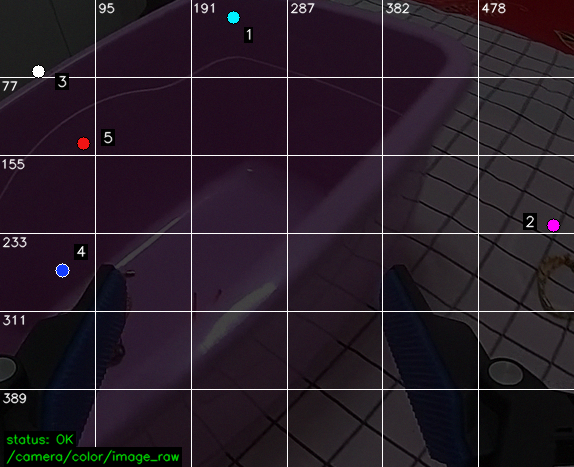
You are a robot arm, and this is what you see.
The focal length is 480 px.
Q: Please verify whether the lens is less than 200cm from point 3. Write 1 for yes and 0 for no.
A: 1
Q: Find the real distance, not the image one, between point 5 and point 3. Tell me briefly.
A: As the crow flies, point 5 to point 3 is 133.3cm.
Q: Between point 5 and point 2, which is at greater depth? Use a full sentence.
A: Of point 5 and point 2, the one with the larger depth is point 2.
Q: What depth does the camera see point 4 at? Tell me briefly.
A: Point 4 appears at a camera distance of 37.6cm.
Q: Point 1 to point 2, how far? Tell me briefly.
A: Measured in 3D, the distance from point 1 to point 2 is 34.3cm.
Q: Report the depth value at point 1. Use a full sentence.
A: As far as I can tell, point 1 is 36.4cm from the camera.
